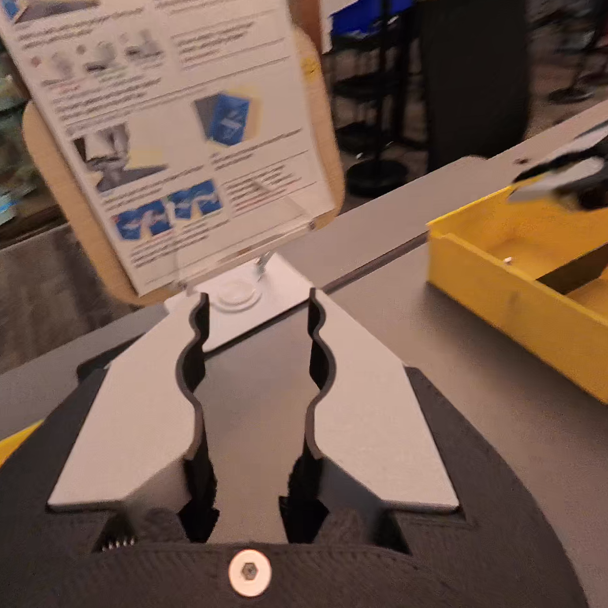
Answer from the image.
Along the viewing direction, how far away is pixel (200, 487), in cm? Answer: Approximately 36.1cm.
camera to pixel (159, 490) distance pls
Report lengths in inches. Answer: Approximately 2.4in.
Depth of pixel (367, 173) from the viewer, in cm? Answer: Approximately 228.9cm.
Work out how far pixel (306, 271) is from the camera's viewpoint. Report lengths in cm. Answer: Approximately 63.6cm.
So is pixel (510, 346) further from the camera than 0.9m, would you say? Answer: No.
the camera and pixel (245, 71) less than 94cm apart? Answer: Yes.
